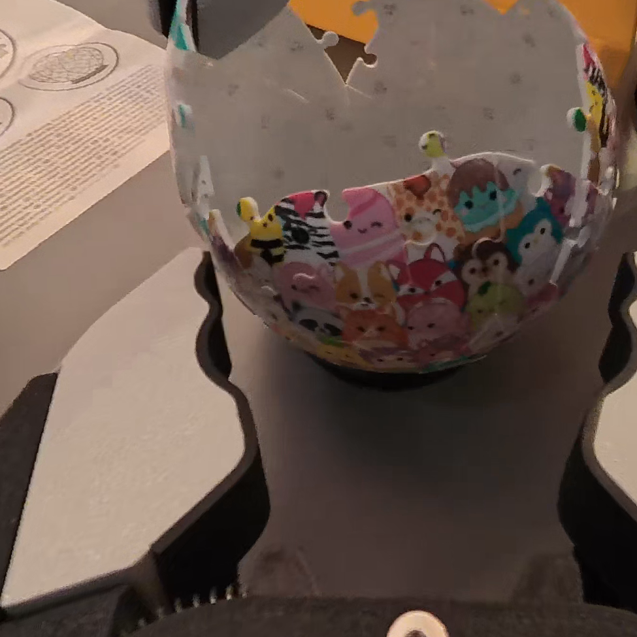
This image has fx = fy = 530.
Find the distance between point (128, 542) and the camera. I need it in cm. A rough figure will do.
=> 7 centimetres
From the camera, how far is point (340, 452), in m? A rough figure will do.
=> 0.19 metres
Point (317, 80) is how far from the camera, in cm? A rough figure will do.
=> 15 centimetres
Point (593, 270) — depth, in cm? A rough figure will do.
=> 22 centimetres
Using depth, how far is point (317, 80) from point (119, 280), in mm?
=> 129 millimetres
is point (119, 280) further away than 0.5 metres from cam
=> no
